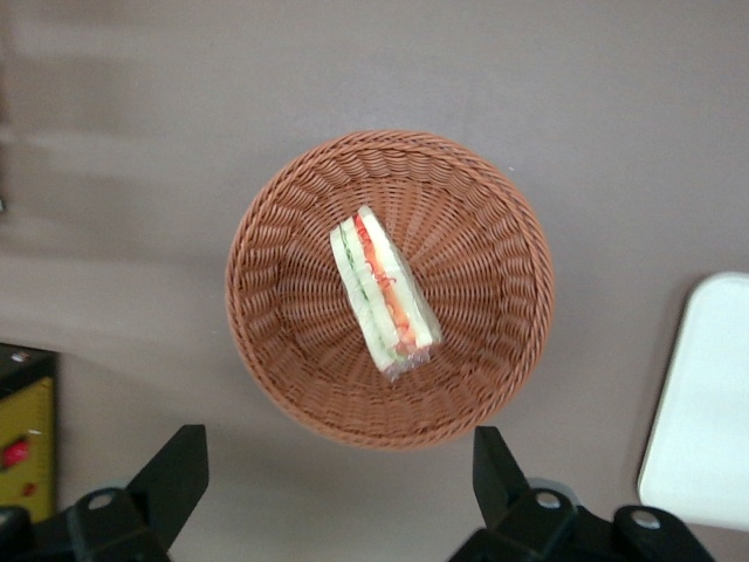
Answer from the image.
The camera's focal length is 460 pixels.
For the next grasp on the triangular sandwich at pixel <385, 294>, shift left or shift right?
right

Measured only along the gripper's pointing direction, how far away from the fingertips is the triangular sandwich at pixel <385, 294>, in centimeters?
19.8cm

